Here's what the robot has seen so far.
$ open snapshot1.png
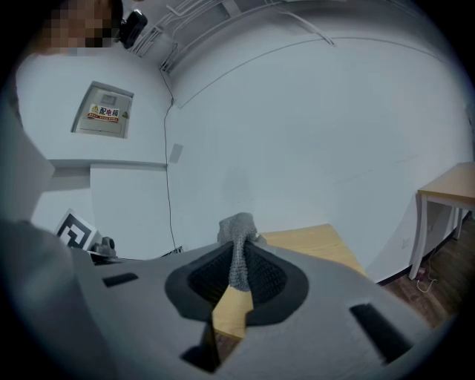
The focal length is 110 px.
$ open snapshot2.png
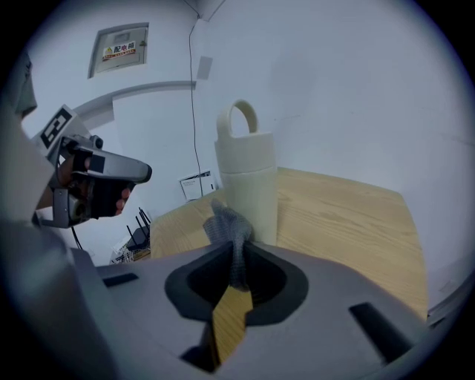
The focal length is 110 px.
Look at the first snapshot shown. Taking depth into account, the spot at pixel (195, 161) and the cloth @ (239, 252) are 96.4 cm apart.
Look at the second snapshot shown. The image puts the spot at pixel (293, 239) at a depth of 17.8 cm.
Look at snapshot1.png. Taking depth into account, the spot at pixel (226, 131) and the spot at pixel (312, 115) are 59.7 cm apart.
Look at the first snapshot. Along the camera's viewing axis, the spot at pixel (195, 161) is 93.9 cm out.
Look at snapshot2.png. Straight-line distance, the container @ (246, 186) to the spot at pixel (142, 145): 96.1 cm.
